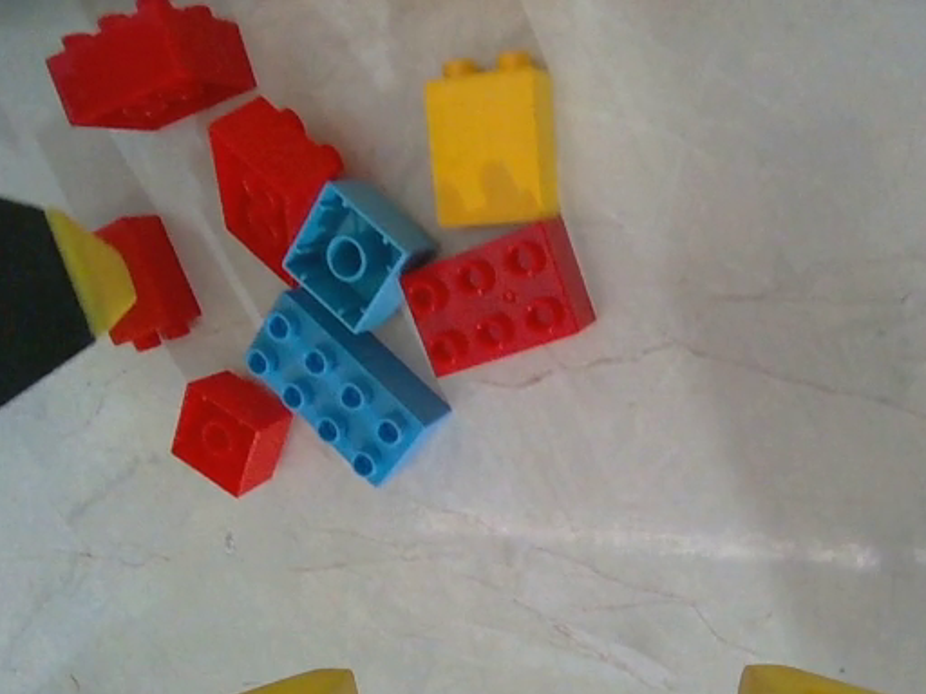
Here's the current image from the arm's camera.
depth reading for the small red lego at (230, 434) = 24.6 centimetres
the blue brick at (364, 402) grasp width = 3.5 centimetres
measured depth of the blue brick at (364, 402) = 22.0 centimetres
the blue brick at (364, 402) longest visible dimension = 6.2 centimetres
